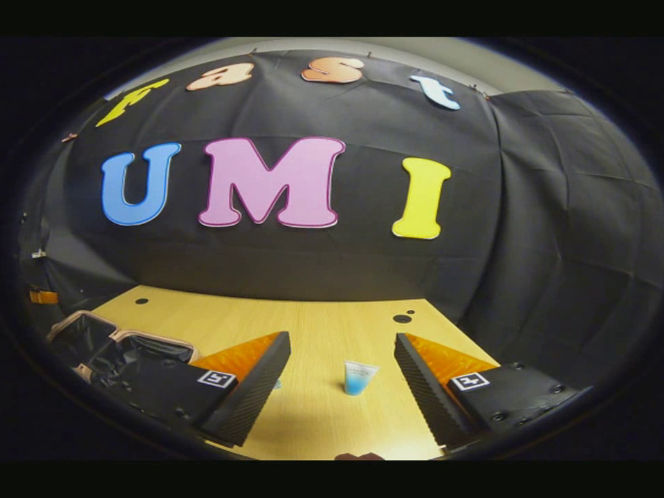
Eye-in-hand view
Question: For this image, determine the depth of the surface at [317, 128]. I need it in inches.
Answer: 18.6

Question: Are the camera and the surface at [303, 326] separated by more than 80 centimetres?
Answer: No.

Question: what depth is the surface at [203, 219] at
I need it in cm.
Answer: 51.3

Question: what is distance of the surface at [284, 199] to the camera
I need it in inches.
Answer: 21.0

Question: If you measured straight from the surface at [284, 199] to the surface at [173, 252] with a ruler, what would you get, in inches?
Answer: 16.8

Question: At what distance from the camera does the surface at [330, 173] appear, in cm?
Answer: 52.2

